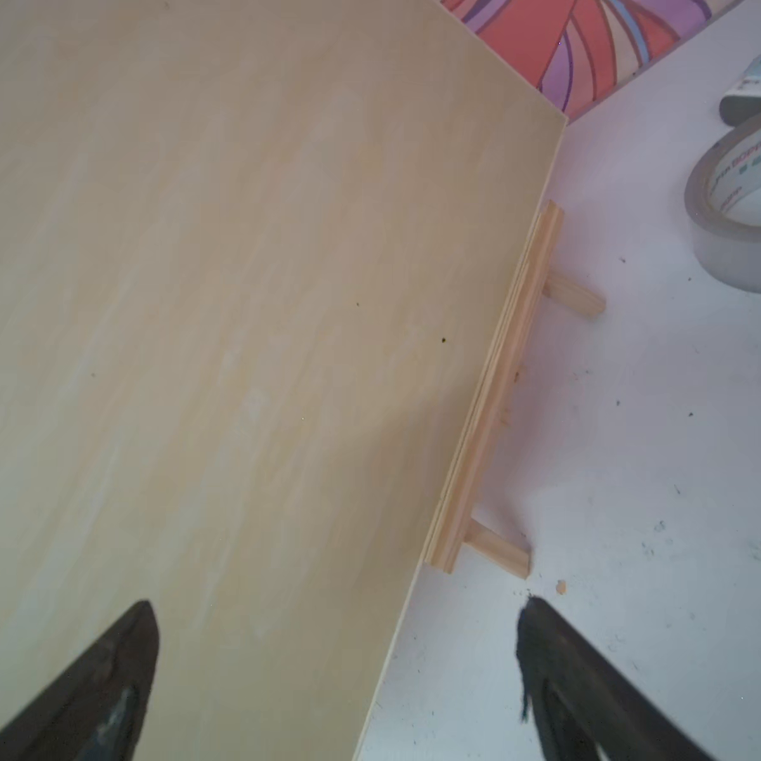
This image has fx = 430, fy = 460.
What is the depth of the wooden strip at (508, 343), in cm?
25.7
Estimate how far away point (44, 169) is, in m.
0.184
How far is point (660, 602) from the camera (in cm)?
22.5
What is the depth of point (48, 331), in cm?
17.9
